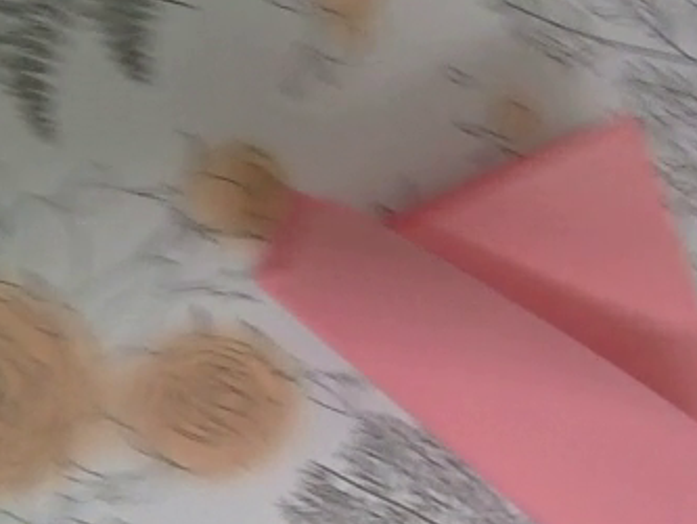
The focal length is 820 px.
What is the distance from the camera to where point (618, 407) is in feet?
0.534

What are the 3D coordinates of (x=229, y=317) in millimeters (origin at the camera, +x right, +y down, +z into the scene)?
(-22, 11, 157)

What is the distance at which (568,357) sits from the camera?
0.159 metres

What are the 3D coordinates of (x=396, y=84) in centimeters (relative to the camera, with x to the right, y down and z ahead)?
(1.0, -3.5, 16.2)

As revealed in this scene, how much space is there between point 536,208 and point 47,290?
0.095m

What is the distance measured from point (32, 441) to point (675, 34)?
0.154 m

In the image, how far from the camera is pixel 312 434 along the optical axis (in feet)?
0.530

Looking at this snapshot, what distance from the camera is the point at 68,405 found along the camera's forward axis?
0.499ft

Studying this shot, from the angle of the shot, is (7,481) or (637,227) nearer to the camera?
(7,481)

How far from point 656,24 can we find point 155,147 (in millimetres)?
108

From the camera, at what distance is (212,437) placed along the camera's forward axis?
0.158 metres

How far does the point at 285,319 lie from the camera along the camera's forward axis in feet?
0.524

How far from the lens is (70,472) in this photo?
0.501ft

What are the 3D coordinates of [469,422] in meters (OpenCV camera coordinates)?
(0.024, 0.032, 0.160)

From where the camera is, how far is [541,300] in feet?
0.552

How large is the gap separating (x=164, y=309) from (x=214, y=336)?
10mm

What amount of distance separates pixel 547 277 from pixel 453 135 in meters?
0.036

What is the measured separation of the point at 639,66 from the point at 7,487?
0.151 m

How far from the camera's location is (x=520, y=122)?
168mm
